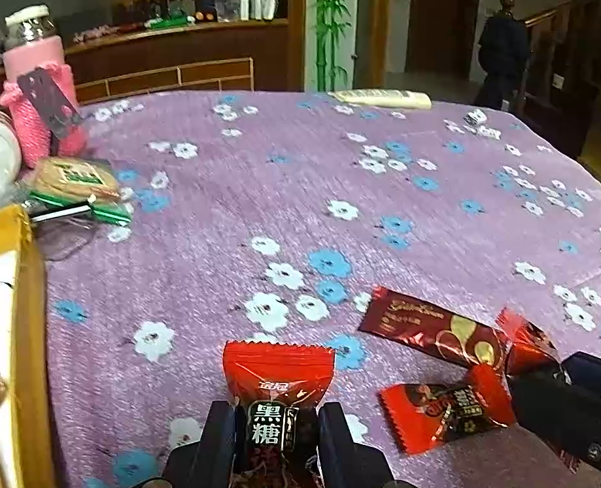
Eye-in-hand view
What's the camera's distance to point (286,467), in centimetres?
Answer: 10 centimetres
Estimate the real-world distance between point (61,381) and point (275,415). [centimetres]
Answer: 12 centimetres
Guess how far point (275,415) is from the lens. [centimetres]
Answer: 11 centimetres
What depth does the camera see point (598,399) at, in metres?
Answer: 0.08 metres
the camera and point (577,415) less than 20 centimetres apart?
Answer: Yep
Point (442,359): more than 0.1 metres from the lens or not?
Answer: Yep
